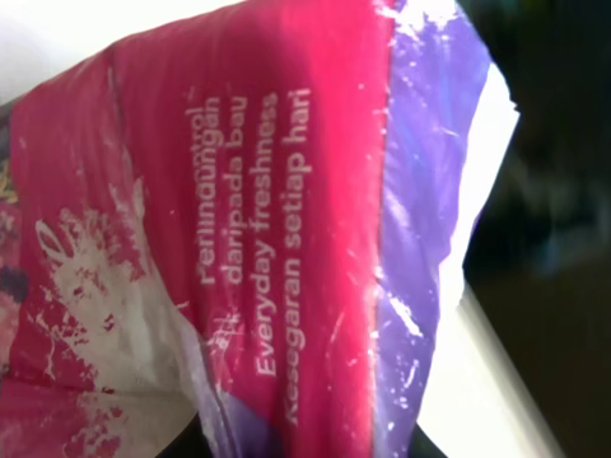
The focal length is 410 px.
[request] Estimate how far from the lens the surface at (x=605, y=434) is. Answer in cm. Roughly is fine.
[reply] 67 cm
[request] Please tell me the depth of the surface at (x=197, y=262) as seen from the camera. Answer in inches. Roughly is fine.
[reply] 3 in
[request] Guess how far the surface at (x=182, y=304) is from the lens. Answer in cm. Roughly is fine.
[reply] 7 cm
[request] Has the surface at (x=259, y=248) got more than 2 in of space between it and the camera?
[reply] yes
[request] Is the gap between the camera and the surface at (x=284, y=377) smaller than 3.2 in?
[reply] yes
